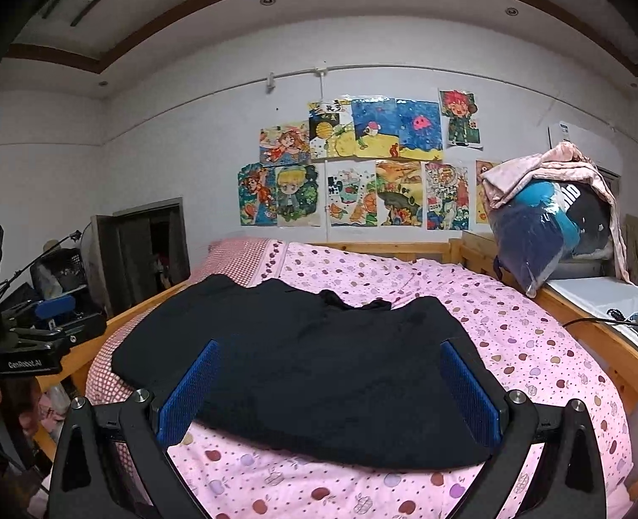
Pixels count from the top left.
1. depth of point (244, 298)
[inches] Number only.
16
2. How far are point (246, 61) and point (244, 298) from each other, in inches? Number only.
67
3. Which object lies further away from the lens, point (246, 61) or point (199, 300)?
point (246, 61)
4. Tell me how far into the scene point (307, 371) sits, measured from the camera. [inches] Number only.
10
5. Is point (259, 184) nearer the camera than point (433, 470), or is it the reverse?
point (433, 470)
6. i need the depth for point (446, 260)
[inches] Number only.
51
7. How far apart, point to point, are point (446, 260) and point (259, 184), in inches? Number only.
46
